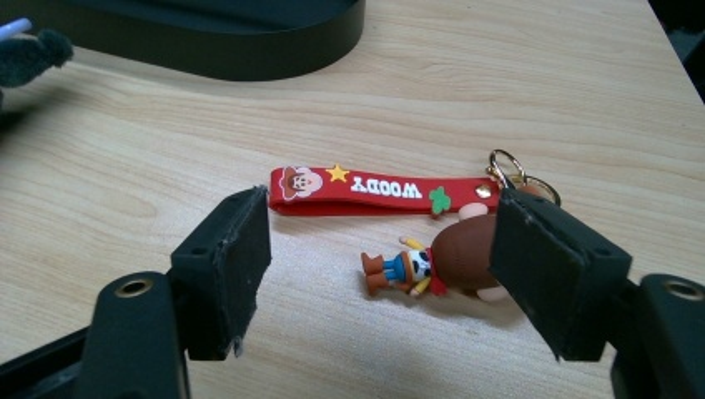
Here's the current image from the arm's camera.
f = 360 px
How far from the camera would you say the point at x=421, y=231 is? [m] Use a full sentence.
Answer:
Seen from the camera, the point at x=421, y=231 lies at a depth of 0.159 metres.
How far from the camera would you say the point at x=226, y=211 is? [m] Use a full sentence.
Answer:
Seen from the camera, the point at x=226, y=211 lies at a depth of 0.083 metres.
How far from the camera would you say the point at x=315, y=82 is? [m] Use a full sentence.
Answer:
Seen from the camera, the point at x=315, y=82 lies at a depth of 0.219 metres.
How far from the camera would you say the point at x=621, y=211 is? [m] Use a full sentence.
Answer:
Seen from the camera, the point at x=621, y=211 lies at a depth of 0.173 metres.
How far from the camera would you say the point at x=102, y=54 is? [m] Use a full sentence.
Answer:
Seen from the camera, the point at x=102, y=54 lies at a depth of 0.222 metres.
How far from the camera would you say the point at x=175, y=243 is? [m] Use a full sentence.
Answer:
Seen from the camera, the point at x=175, y=243 lies at a depth of 0.148 metres.
